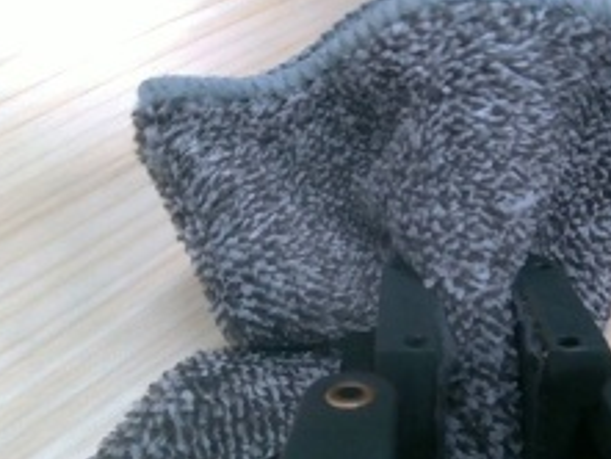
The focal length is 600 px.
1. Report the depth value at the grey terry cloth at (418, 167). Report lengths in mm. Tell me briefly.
95 millimeters.
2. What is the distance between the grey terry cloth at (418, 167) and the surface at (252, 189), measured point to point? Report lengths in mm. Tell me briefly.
~30 millimeters
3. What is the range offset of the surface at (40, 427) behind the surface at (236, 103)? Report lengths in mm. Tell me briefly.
Close to 33 millimeters.
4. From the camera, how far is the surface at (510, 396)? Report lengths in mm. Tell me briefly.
82 millimeters or so.
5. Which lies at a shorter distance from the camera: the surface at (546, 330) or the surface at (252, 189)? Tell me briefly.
The nearer one is the surface at (546, 330).
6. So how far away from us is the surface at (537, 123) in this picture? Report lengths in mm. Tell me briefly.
Approximately 92 millimeters.
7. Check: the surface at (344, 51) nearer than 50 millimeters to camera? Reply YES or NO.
NO
